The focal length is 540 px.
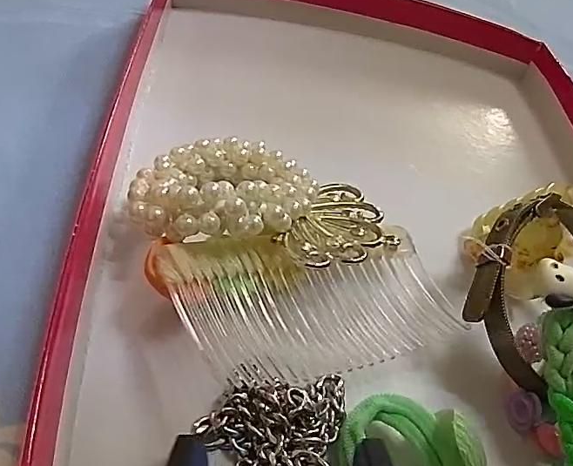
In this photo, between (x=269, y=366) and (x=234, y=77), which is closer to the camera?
(x=269, y=366)

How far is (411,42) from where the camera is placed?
11.01 inches

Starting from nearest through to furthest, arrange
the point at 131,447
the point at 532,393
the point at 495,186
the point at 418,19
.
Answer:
the point at 131,447
the point at 532,393
the point at 495,186
the point at 418,19

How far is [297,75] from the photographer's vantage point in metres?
0.24

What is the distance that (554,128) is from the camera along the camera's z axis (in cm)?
26.2

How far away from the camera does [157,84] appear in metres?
0.22

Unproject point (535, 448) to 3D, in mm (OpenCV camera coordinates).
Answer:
(78, 64, 145)

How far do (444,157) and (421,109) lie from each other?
3.1 centimetres

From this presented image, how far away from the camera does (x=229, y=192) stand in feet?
0.49

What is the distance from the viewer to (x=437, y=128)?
237 millimetres

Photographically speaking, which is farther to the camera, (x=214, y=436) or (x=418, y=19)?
(x=418, y=19)

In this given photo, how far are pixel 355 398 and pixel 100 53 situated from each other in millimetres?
184

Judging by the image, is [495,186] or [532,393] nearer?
[532,393]

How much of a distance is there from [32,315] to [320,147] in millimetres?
124

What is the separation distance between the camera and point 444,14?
0.899 ft

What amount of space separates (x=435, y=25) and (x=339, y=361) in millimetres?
212

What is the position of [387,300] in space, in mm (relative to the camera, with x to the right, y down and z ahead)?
(32, 21, 169)

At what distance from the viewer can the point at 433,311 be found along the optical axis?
0.17 metres

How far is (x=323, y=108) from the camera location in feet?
0.74

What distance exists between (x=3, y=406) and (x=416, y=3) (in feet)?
0.88

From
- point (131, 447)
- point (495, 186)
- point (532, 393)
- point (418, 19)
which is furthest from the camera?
point (418, 19)

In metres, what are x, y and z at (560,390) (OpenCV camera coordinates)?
(0.078, 0.042, 0.133)

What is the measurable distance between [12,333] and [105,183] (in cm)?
5.6
